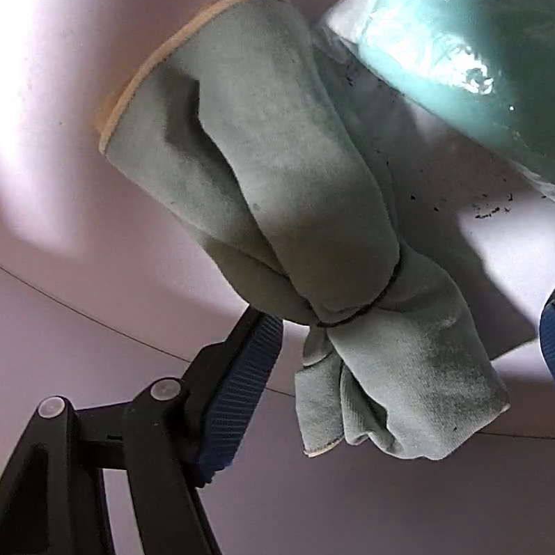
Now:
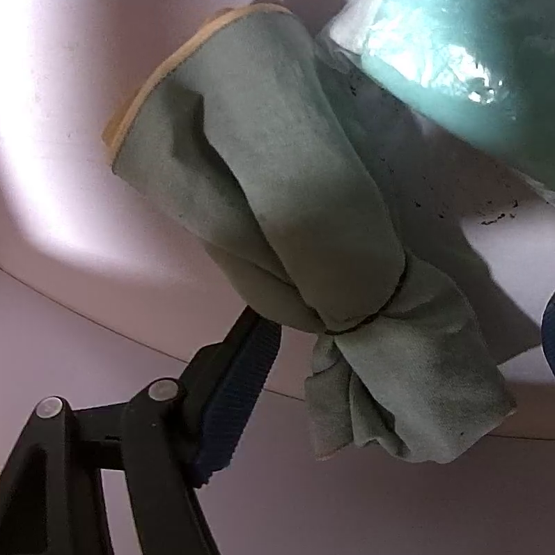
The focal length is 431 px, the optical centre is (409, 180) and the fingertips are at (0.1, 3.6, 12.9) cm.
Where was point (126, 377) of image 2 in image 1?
[113, 370]
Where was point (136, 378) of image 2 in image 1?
[125, 373]
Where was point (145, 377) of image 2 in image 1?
[142, 374]
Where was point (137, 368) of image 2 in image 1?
[125, 361]
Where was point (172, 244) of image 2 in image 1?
[162, 232]
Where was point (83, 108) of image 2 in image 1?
[76, 95]
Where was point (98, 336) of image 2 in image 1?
[85, 328]
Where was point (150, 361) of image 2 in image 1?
[137, 355]
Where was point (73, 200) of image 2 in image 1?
[63, 189]
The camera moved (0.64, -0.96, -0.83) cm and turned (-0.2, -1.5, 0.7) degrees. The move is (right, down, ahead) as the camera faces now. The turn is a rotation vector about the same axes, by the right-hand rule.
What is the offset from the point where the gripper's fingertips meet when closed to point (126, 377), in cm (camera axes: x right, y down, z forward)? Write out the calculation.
Same point in image 1: (113, 370)
Lens distortion: too large to triangulate
Estimated depth ≈ 14.8 cm
Right of the camera ≈ -12.8 cm
Down from the camera ≈ 8.9 cm
From the fingertips = (right, down, depth) − fingertips = (-12.8, 8.9, 14.8) − (0.1, 3.6, 12.9) = (-12.9, 5.3, 1.9) cm
If I closed now, would that point be between the fingertips? no
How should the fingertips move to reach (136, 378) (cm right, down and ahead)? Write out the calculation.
Same point in image 1: (125, 373)
Lens distortion: too large to triangulate
Estimated depth ≈ 14.8 cm
Right of the camera ≈ -12.2 cm
Down from the camera ≈ 8.8 cm
From the fingertips = (right, down, depth) − fingertips = (-12.2, 8.8, 14.8) − (0.1, 3.6, 12.9) = (-12.3, 5.2, 1.9) cm
If I closed now, would that point be between the fingertips? no
